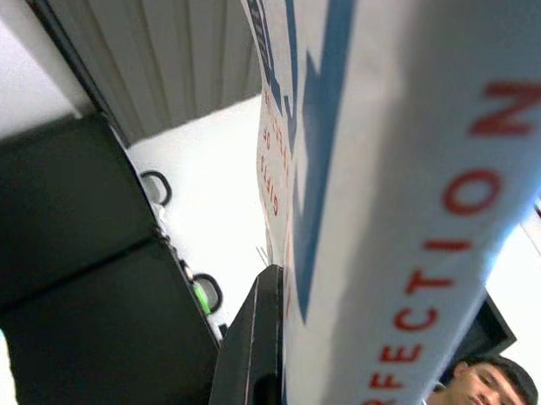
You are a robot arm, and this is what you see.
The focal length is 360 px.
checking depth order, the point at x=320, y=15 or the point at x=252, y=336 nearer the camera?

the point at x=320, y=15

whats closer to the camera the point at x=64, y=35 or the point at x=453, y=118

the point at x=453, y=118

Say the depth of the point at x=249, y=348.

about 7.0cm

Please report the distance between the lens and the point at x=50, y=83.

about 89.8cm

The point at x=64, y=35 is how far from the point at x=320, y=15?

about 97.0cm

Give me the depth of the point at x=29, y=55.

about 81.4cm

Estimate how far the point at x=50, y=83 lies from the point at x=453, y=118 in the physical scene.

about 107.8cm

